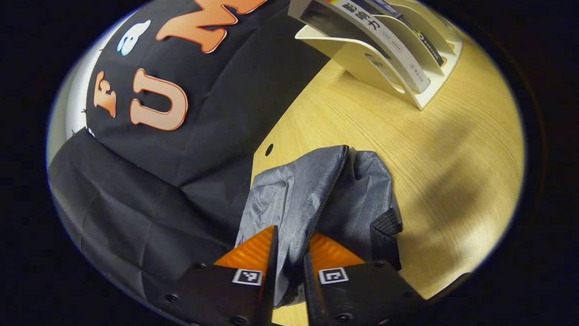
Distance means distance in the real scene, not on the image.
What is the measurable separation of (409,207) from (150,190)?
1.08 metres

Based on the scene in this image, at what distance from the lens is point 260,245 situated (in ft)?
0.33

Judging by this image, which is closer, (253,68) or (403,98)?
(403,98)

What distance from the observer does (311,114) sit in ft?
1.46

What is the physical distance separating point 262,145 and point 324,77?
0.42m

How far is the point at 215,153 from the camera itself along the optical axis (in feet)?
2.42

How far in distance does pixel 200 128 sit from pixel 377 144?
0.68m

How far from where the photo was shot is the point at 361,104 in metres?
0.28

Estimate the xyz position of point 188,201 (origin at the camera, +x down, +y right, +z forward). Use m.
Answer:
(0.270, -0.606, 0.803)

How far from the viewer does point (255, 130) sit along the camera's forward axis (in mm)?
691

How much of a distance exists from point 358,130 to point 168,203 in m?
0.97

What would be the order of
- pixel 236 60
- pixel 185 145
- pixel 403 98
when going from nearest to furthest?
1. pixel 403 98
2. pixel 236 60
3. pixel 185 145

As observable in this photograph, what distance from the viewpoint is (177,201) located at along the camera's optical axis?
2.448 ft

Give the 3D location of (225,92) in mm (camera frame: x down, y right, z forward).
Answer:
(-306, -244, 523)

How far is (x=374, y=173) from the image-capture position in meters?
0.16

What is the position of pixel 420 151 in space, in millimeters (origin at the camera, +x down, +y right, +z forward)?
(-15, 167, 152)

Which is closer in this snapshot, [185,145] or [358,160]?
[358,160]

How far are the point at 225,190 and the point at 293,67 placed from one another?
2.738 ft

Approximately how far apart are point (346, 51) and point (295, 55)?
41.5cm

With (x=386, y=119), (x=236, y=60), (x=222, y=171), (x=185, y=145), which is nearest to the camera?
(x=386, y=119)

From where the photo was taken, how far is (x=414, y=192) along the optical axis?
0.14 metres

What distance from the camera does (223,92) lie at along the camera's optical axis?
0.52 meters

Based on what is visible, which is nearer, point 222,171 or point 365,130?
point 365,130
